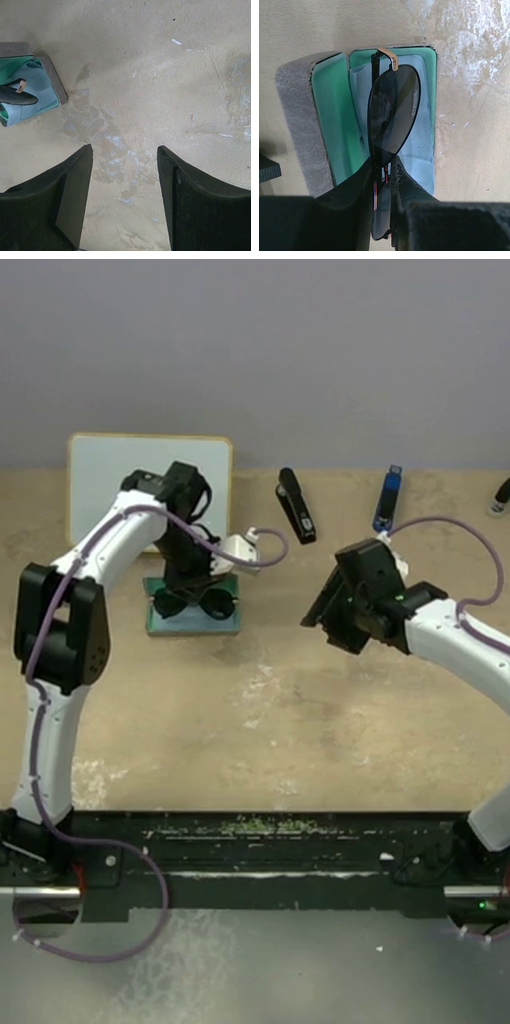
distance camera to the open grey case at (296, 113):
0.094 m
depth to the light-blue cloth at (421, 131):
0.178 m
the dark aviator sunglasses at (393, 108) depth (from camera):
0.125 m
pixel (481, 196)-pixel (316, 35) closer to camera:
pixel (316, 35)
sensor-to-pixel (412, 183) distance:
0.094 m
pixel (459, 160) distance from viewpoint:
0.204 m
